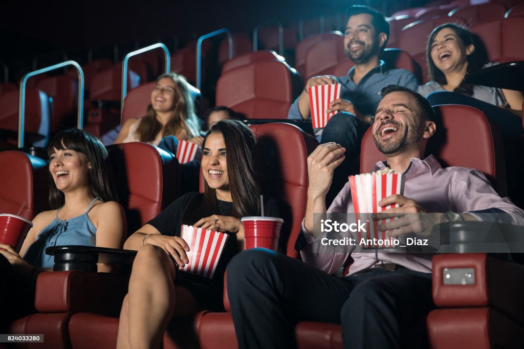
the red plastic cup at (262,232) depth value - 2.4 m
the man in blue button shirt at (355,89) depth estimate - 3.9 m
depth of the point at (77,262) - 2.7 m
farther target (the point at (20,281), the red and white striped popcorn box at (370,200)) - The point at (20,281)
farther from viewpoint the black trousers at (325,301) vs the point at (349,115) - The point at (349,115)
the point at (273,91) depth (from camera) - 4.5 m
